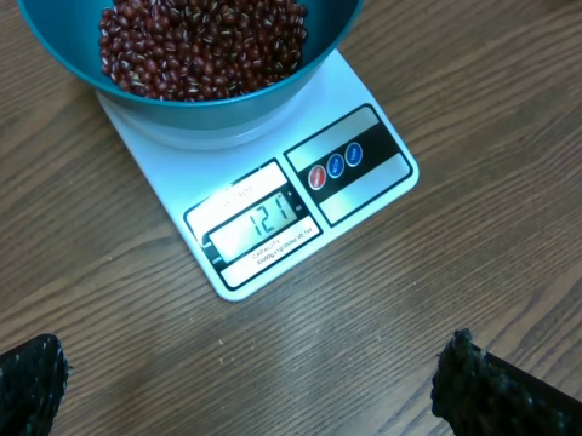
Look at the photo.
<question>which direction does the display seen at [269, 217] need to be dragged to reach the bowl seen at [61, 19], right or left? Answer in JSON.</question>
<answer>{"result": "left"}</answer>
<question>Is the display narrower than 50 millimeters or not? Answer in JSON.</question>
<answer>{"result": true}</answer>
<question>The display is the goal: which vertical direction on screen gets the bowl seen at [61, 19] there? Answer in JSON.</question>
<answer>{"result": "down"}</answer>
